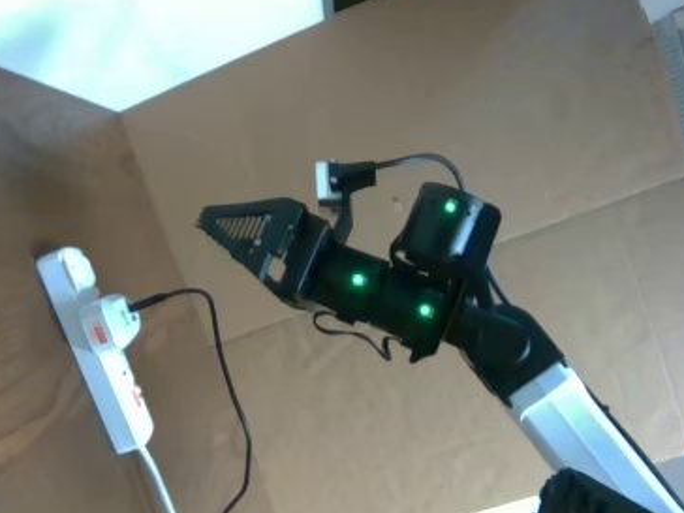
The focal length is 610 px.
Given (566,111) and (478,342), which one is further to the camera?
(566,111)

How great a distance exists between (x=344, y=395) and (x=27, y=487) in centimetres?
62.5

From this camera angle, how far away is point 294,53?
0.939m

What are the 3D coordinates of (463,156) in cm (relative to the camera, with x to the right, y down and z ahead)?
(17.5, -14.7, 94.5)

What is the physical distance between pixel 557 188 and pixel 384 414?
432 millimetres

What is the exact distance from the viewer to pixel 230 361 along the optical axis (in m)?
0.995

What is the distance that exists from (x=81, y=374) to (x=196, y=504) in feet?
0.827

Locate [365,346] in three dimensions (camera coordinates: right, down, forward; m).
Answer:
(0.034, 0.145, 0.983)

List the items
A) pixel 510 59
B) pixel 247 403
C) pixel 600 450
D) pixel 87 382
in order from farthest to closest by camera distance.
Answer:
pixel 247 403
pixel 510 59
pixel 87 382
pixel 600 450

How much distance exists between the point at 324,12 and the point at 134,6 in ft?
1.117

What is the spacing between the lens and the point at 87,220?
2.276 feet

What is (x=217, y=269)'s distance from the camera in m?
0.981

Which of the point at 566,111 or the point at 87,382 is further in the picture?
the point at 566,111

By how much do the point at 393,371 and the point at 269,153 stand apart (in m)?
0.397

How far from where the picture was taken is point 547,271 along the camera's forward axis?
0.959 meters

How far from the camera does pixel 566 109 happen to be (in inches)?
36.61

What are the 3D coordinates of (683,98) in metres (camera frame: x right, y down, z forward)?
(1.396, -0.650, 2.747)

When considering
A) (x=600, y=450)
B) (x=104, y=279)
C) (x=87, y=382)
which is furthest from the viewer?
(x=104, y=279)

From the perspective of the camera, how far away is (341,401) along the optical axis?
994 millimetres

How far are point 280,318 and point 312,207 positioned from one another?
186 mm

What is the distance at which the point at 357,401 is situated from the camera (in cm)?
99.2

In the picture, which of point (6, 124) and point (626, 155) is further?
point (626, 155)

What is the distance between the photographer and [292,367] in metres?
0.992
